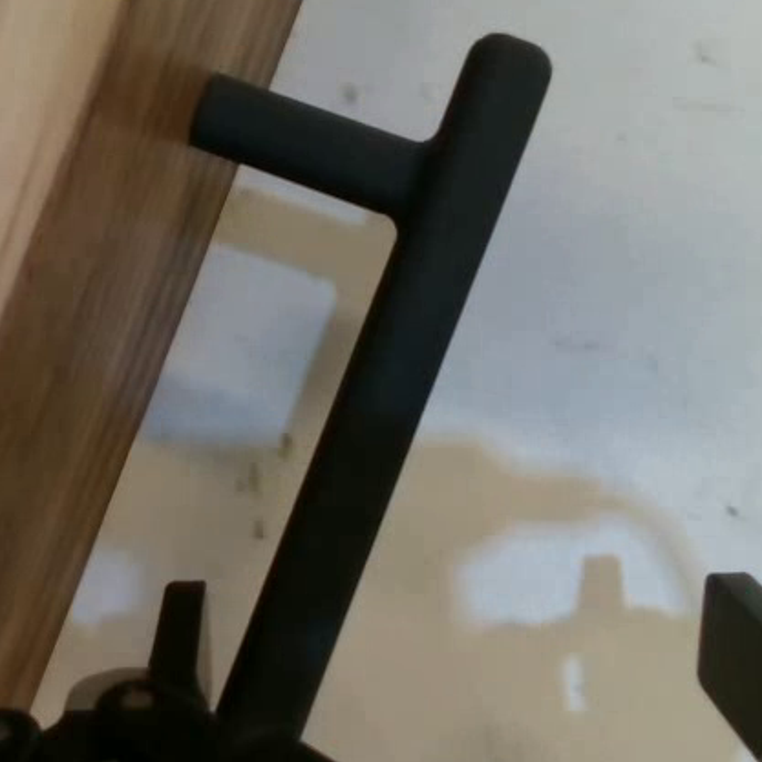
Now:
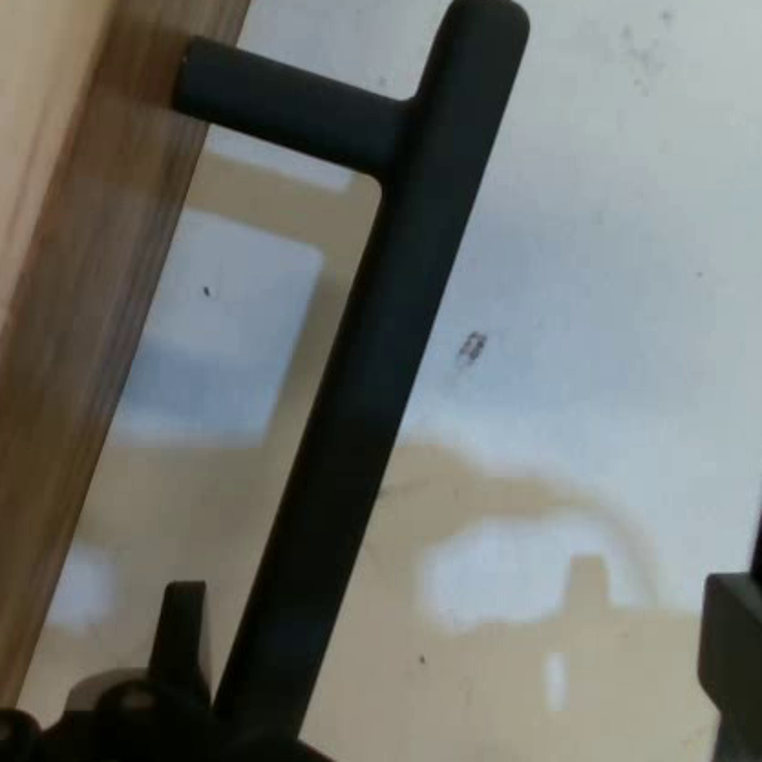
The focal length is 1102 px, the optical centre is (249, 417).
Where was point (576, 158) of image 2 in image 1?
out of view
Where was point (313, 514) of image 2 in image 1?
moved
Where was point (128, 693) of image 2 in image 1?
on the gripper
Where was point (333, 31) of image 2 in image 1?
out of view
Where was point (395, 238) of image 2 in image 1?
moved
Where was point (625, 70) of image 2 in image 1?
out of view
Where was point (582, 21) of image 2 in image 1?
out of view
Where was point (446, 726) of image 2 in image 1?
out of view
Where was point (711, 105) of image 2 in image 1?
out of view
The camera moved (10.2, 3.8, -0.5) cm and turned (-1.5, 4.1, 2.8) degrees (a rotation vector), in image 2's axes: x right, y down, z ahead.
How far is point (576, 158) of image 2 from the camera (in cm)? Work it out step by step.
Match in image 1: out of view, so can't triangulate
Estimated depth ≈ 25.6 cm
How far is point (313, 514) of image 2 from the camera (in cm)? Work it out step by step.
Match in image 1: it moved, so can't triangulate
Estimated depth ≈ 17.2 cm
